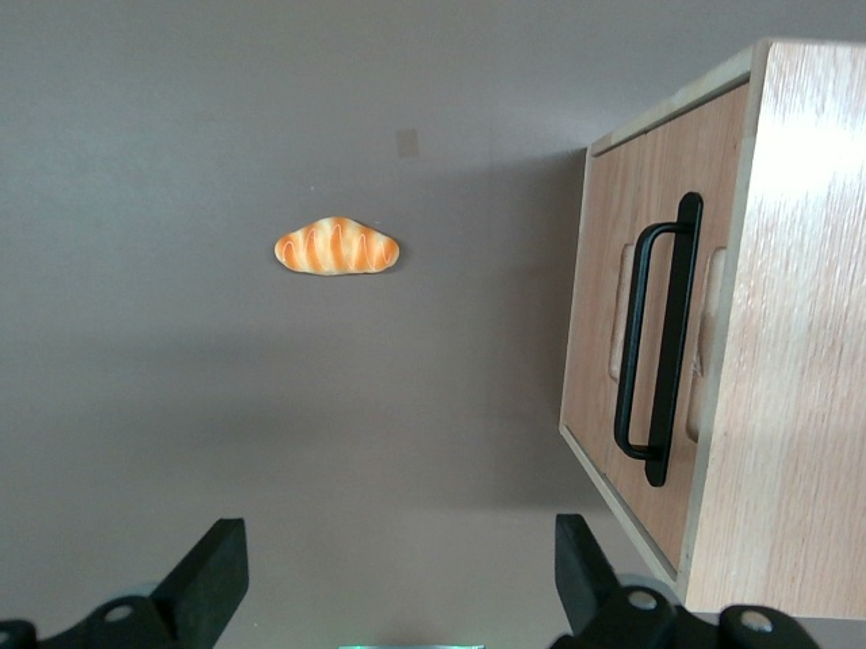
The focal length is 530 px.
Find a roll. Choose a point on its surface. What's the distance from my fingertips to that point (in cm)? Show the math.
Where the fingertips would meet: at (398, 500), depth ≈ 16.3 cm
Roll: at (338, 248), depth ≈ 57.3 cm
Ahead = object depth − fingertip depth = 57.3 − 16.3 = 41.0 cm
Right of the fingertips ≈ -9.5 cm
Down from the fingertips ≈ -14.4 cm
Straight-line distance = √(ahead² + right² + down²) = √(41.0² + (-9.5)² + (-14.4)²) = 44.5 cm
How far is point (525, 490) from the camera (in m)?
0.658
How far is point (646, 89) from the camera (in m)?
0.581
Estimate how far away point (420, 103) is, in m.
0.581
